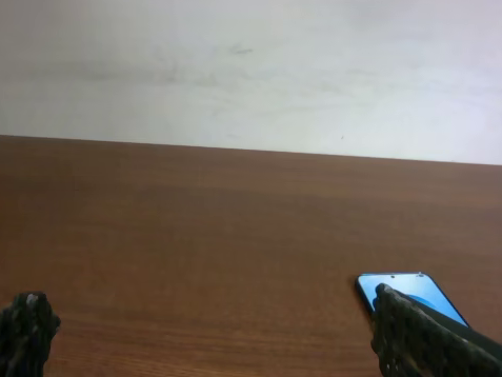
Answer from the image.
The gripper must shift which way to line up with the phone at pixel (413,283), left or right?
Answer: Looks like right.
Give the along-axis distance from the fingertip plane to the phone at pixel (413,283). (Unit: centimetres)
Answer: 18.5 cm.
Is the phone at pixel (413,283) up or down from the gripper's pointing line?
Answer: Shift down.
